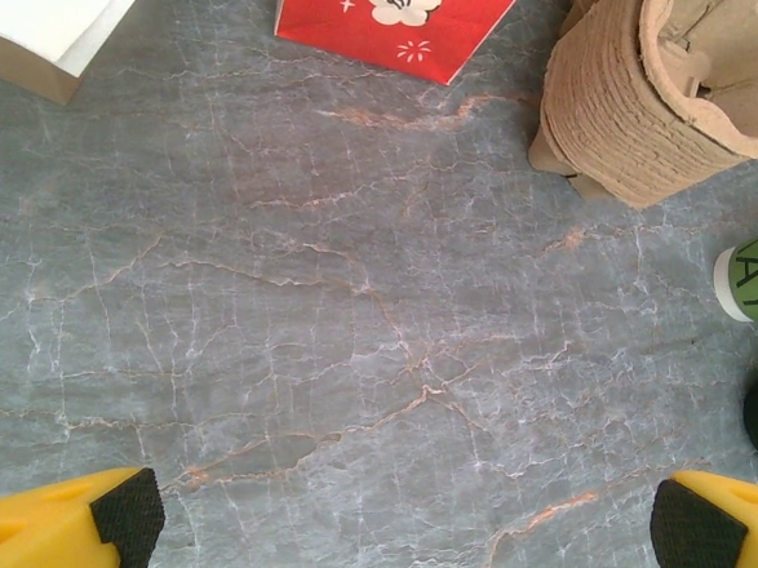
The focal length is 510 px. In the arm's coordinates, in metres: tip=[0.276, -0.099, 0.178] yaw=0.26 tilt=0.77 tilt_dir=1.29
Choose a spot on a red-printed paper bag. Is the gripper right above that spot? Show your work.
Red-printed paper bag: at (425, 36)
Spot straight below the gripper: (256, 438)
Error right in the image ≈ 0.074 m
Error up in the image ≈ 0.211 m
Image right, in the arm's axes = (cos(yaw), sin(yaw)) = (cos(0.26), sin(0.26)) = (0.966, 0.257)
Image up, in the arm's axes = (-sin(yaw), cos(yaw)) = (-0.257, 0.966)
Move = error right · image right + error up · image up = 0.074 · (0.966, 0.257) + 0.211 · (-0.257, 0.966) = (0.017, 0.223) m
Target = tip + move = (0.276, -0.099) + (0.017, 0.223) = (0.293, 0.124) m
Length of the move = √(0.017² + 0.223²) = 0.224 m
Lined up (within 0.02 m)? 0.224 ≥ 0.02, so no
